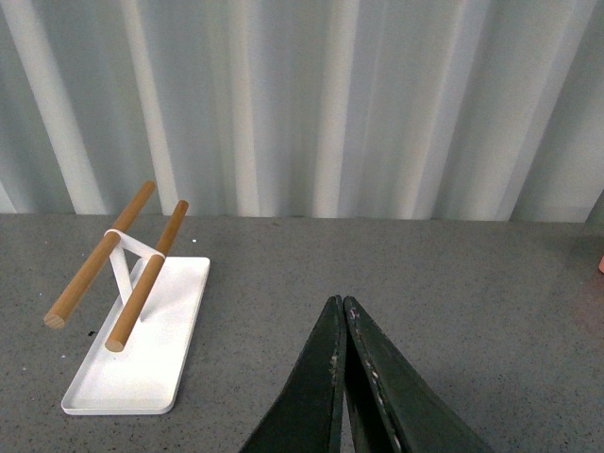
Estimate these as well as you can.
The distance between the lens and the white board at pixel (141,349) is 425 mm.
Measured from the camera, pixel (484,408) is 381 mm away.
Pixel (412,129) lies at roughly 619 mm from the camera.
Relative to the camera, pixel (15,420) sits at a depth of 352 mm.
